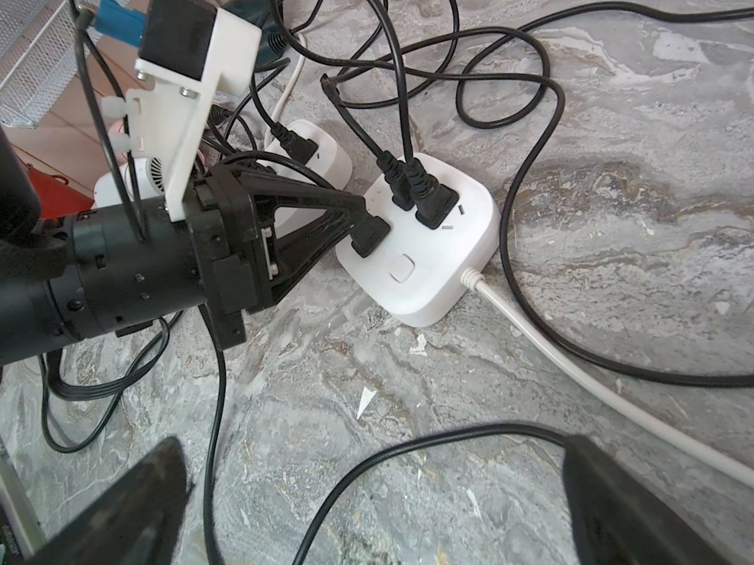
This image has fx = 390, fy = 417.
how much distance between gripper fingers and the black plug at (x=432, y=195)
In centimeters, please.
That's about 17.0 centimeters.
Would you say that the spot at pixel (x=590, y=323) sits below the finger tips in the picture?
No.
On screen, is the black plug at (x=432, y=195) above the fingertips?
Yes.
